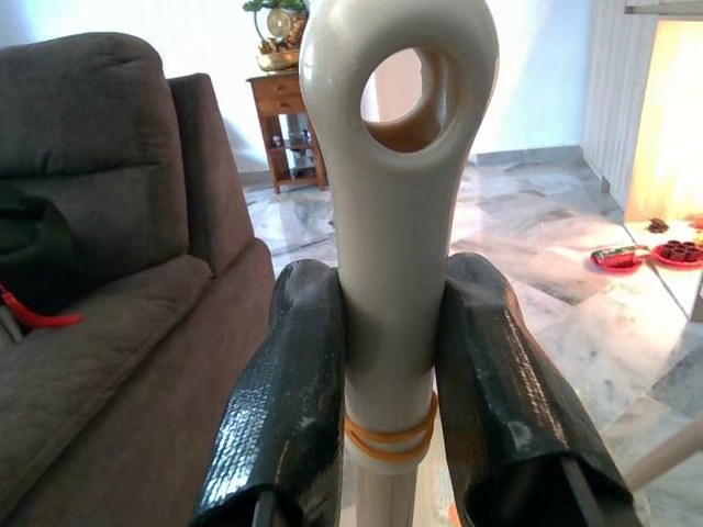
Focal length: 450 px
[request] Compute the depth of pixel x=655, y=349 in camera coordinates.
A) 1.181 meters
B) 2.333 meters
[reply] A
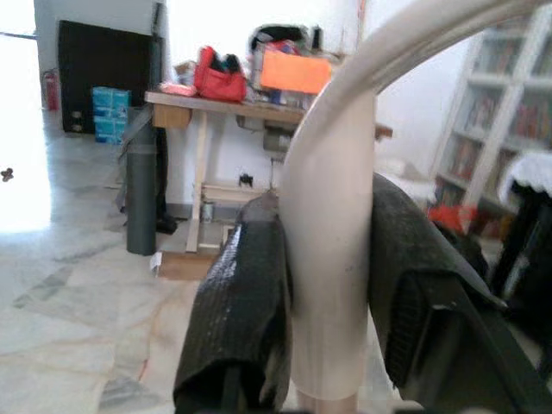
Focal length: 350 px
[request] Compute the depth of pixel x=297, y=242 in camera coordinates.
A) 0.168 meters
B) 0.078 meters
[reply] B
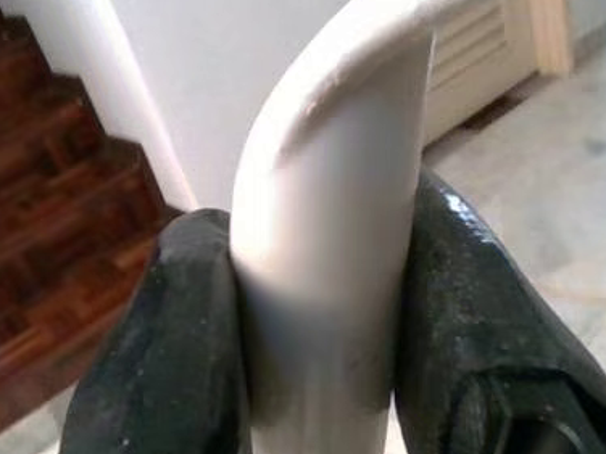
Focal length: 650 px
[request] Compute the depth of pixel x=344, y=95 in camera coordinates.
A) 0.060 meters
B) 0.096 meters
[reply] A
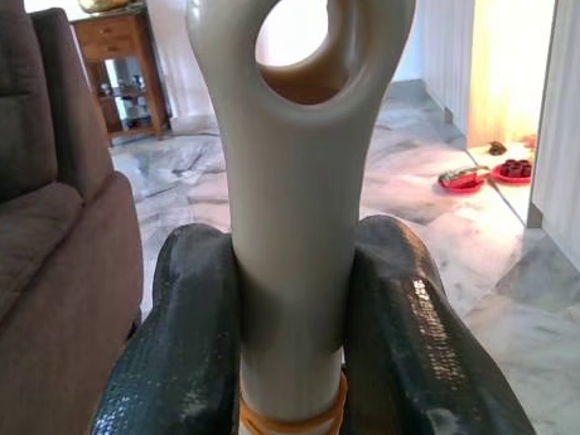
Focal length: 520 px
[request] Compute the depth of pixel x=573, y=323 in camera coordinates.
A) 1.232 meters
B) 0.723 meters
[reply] A
